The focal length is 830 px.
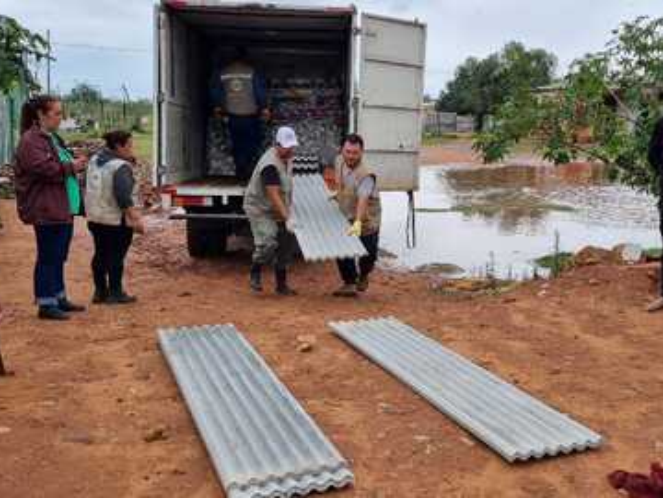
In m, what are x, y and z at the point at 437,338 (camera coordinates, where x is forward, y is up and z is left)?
(5.82, -0.63, -0.74)

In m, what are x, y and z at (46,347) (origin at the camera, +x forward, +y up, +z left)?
(5.55, -0.63, 1.82)

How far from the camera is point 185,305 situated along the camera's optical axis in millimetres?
7040

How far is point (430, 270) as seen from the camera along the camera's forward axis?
368 inches

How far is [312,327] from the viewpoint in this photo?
6.17 m

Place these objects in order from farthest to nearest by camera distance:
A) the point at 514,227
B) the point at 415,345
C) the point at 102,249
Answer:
the point at 514,227 → the point at 102,249 → the point at 415,345

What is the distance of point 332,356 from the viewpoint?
535cm

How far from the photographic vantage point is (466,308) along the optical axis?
268 inches

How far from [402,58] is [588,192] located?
1034cm

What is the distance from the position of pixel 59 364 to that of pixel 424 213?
31.2ft

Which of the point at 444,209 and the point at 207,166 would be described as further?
the point at 444,209

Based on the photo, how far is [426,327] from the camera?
6149mm

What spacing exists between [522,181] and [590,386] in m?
16.7

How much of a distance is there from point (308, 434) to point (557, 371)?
1892 mm

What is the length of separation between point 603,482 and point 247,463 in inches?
59.2

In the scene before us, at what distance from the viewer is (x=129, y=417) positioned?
14.0 feet

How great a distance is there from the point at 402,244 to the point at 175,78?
3679 mm

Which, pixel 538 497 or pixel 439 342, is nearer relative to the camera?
pixel 538 497

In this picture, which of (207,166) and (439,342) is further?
(207,166)

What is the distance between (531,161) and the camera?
1164 inches

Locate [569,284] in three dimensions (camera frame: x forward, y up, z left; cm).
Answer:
(725, -32, -211)

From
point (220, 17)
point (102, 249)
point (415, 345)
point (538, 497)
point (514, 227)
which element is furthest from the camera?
point (514, 227)

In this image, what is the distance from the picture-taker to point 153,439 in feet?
13.0
